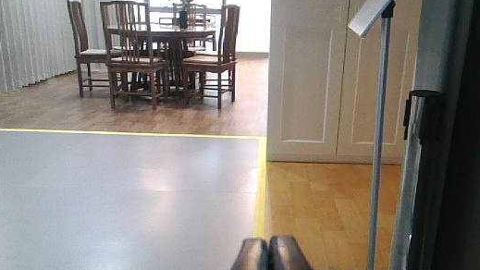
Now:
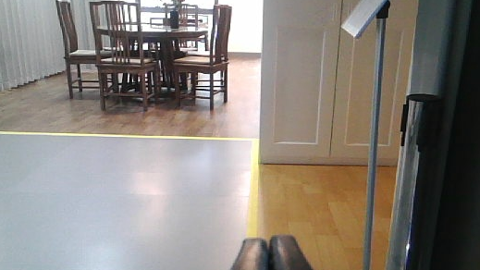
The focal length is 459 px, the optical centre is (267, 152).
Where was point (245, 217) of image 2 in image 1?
[253, 213]
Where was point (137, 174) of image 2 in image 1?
[146, 171]
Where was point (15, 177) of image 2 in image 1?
[27, 173]
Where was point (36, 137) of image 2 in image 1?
[47, 134]
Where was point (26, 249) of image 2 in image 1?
[39, 242]
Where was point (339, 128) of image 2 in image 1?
[346, 126]
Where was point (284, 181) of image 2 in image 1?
[290, 179]
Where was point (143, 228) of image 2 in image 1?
[153, 223]
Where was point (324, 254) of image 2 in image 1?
[329, 250]
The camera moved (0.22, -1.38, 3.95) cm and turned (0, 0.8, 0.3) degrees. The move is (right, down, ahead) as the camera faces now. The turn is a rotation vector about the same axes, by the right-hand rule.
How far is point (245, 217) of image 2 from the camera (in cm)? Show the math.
Match in image 1: (253, 213)
Lens distortion: small
With the camera's turn undone = (253, 213) rotated by (0, -0.8, -0.3) degrees = (247, 213)
Shift in y = 213 - 217 = -4 px, too small to triangulate
Depth ≈ 234.5 cm
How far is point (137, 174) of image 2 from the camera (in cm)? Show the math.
Match in image 1: (146, 171)
Lens distortion: small
With the camera's turn undone = (146, 171) rotated by (0, -0.8, -0.3) degrees = (139, 172)
Shift in x = 139 - 137 = 2 px, too small to triangulate
Depth ≈ 292.2 cm
